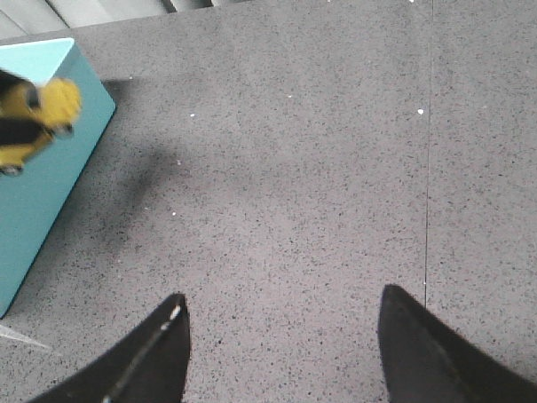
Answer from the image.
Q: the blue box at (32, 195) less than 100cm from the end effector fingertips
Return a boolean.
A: true
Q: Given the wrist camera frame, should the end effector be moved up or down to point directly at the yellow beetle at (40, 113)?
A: up
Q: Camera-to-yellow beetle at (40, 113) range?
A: about 33.0cm
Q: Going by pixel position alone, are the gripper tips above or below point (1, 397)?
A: above
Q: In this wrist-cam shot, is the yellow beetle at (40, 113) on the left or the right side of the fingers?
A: left
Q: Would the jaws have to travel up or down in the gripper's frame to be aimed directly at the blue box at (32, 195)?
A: down
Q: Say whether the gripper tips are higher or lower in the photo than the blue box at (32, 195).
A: lower
